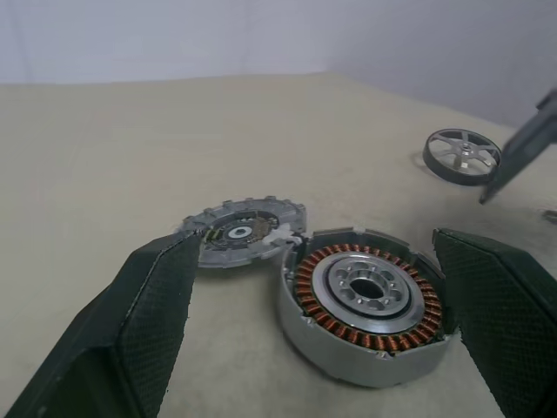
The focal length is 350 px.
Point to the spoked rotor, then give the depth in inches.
(462, 155), 14.1 inches

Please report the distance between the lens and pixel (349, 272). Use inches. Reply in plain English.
Roughly 7.1 inches from the viewpoint.

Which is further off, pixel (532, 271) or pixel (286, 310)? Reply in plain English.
pixel (286, 310)

